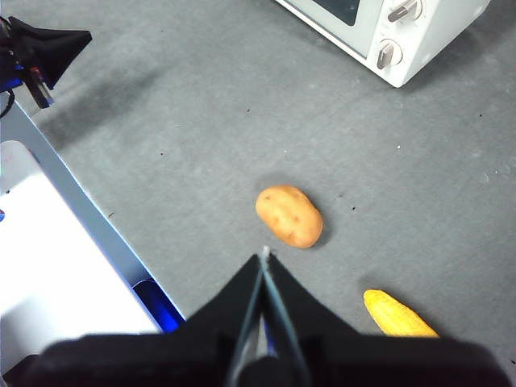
- How long is the potato, measured along its longest visible side?
- 3 in
- How much jaw opening does the potato require?
- 2 in
